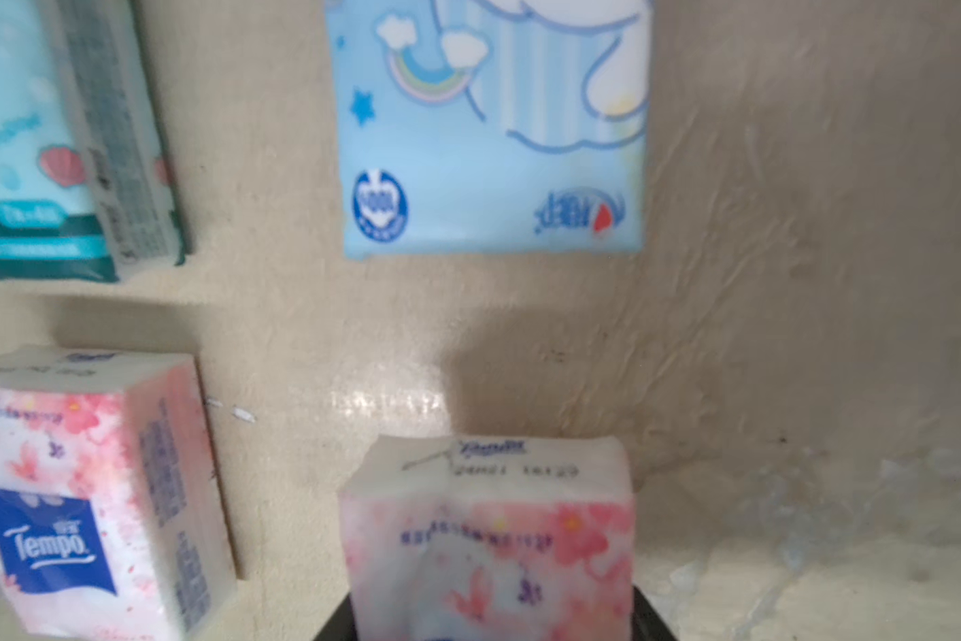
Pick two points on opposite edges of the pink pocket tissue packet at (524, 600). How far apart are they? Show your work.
True size ≈ 4.6 cm
Edge pixels: (351, 600), (632, 600)
Size in the image = 632 − 351 = 281 px
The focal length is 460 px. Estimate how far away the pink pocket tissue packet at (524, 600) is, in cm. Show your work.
Depth = focal length × true size ÷ size in the image = 460 × 4.6 ÷ 281 = 7.5 cm
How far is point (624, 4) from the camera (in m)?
0.06
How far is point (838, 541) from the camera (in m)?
0.11
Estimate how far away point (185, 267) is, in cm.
12.1
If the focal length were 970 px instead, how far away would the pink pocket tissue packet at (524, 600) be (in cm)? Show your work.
Depth = focal length × true size ÷ size in the image = 970 × 4.6 ÷ 281 = 15.9 cm
